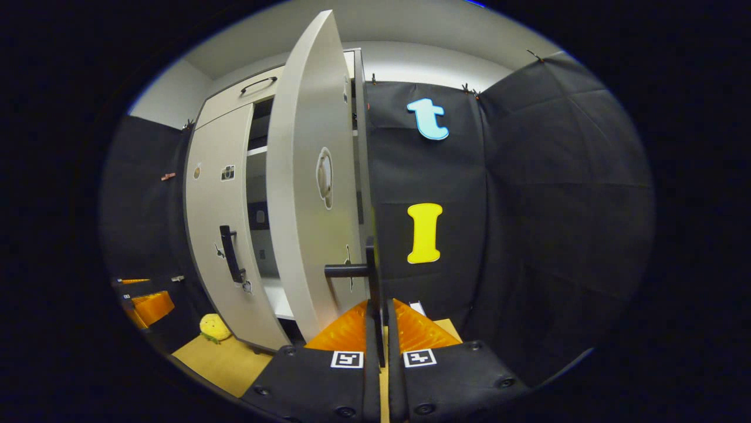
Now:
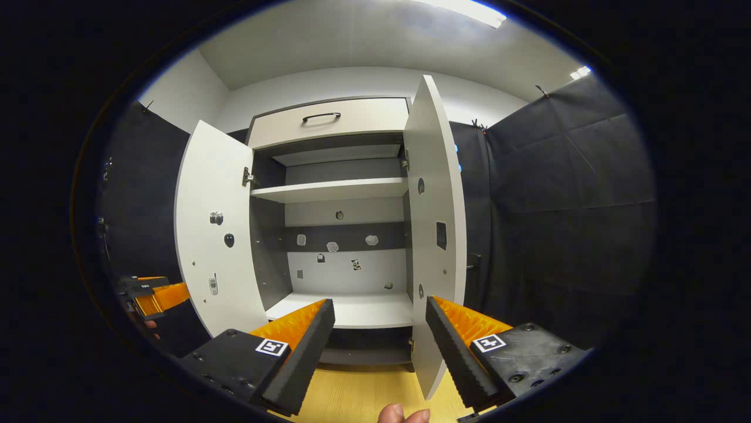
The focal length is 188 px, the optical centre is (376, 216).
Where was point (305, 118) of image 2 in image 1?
[243, 89]
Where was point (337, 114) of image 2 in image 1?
[273, 78]
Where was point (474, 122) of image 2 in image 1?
[464, 87]
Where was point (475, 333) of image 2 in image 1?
on the gripper
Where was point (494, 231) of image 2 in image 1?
[489, 207]
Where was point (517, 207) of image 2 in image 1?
[516, 179]
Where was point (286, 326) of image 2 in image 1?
on the gripper
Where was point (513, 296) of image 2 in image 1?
[509, 286]
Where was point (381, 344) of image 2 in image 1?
hidden
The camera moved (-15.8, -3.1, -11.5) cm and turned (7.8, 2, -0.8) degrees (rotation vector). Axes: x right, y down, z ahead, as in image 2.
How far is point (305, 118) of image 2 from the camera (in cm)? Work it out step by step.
Same point in image 1: (243, 89)
Lens distortion: too large to triangulate
Depth ≈ 43.9 cm
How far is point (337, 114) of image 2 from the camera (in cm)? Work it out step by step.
Same point in image 1: (273, 78)
Lens distortion: too large to triangulate
Depth ≈ 44.7 cm
